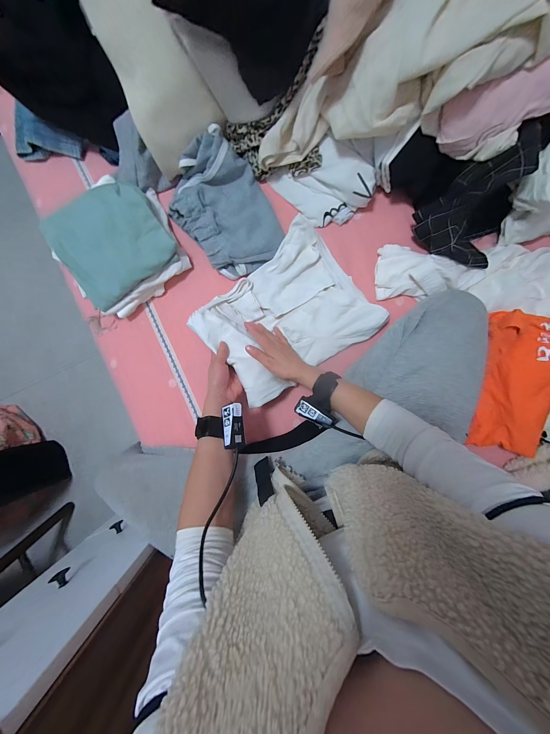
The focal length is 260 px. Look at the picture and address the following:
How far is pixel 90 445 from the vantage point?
3.560 ft

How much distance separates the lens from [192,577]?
28.5cm

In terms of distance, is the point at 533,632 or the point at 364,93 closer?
the point at 533,632

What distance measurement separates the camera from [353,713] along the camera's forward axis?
0.536 feet

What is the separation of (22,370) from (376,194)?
143.7 cm

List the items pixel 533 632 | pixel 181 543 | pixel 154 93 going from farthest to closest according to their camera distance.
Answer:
pixel 154 93
pixel 181 543
pixel 533 632

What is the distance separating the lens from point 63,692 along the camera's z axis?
295 mm

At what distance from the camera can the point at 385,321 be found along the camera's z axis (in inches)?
20.81

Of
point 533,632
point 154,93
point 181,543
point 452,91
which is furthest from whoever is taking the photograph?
point 154,93

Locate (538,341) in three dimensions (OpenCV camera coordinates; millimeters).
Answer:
(464, -45, 461)

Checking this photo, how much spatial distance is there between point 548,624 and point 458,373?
335 mm

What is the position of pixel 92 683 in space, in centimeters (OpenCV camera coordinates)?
(-22.7, 39.4, 32.6)

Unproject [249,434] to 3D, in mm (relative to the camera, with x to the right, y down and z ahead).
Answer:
(-54, 141, 548)

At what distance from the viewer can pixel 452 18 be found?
1.141ft

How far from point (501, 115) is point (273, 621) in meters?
0.720

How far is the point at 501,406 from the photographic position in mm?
495

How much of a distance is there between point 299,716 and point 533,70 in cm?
75.6

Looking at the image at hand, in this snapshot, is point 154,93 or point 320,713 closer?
point 320,713

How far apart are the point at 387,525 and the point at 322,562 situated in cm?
6.5

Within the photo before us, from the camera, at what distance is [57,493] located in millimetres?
1055

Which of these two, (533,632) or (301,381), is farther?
(301,381)

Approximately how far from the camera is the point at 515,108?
0.399 m

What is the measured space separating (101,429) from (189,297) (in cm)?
86.8
